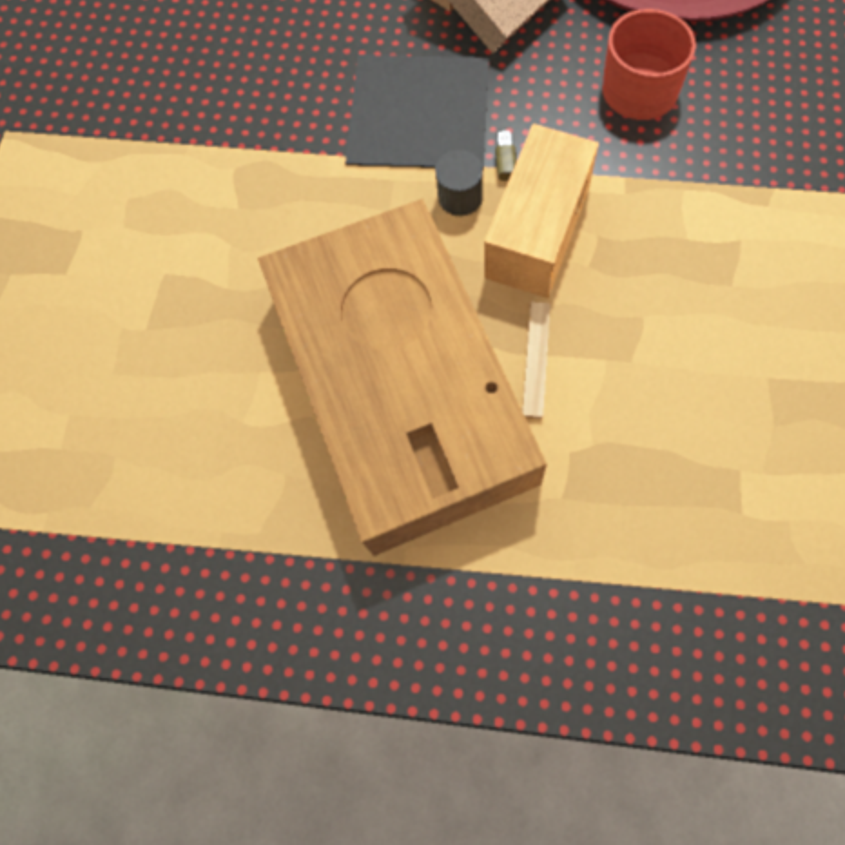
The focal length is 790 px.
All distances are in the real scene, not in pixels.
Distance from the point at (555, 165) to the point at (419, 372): 16.0 cm
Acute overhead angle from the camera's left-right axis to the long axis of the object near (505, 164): 87°
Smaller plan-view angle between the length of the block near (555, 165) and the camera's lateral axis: 69°
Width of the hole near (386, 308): 5.2 cm
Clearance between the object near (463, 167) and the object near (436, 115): 0.7 cm
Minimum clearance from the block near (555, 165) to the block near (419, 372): 2.3 cm
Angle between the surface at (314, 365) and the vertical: 90°
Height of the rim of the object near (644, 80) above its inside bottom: 3.8 cm
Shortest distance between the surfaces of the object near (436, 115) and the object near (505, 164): 0.7 cm
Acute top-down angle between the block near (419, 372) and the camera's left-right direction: 68°
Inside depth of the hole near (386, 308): 0.4 cm
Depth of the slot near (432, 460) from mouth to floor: 1.5 cm
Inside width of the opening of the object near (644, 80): 5.4 cm
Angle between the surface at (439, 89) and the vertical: 90°
